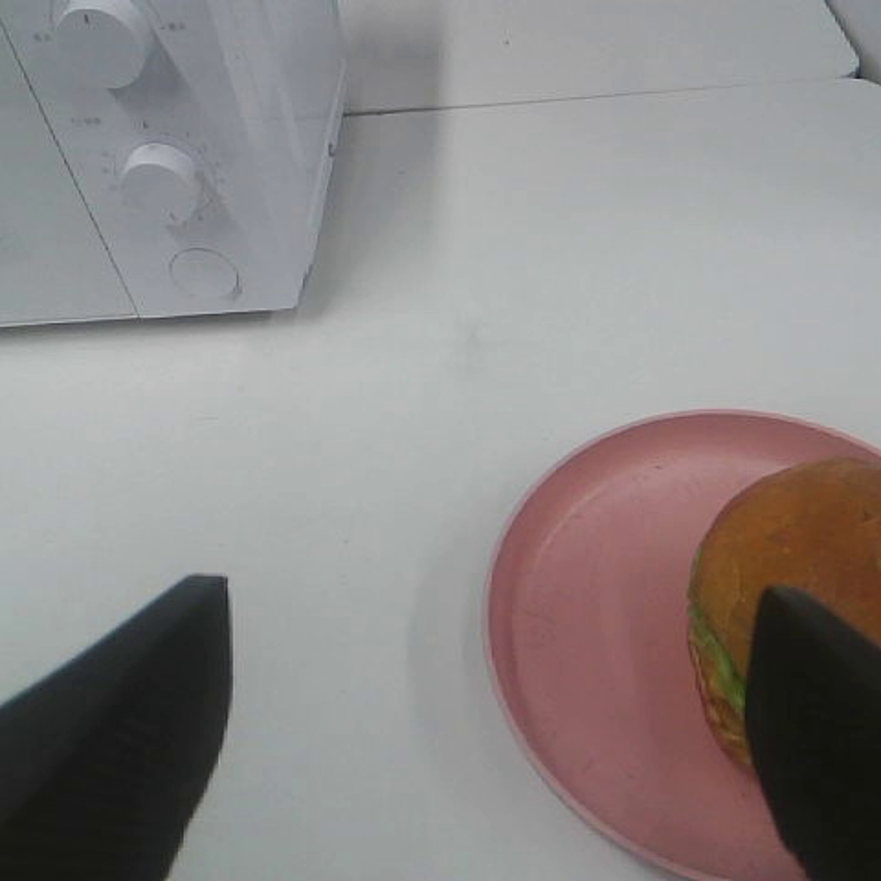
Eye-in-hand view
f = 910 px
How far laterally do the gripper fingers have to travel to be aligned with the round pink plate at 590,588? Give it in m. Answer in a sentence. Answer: I'd say 0.041 m to the right.
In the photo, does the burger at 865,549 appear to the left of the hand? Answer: No
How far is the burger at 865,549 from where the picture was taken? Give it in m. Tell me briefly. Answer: Around 0.289 m.
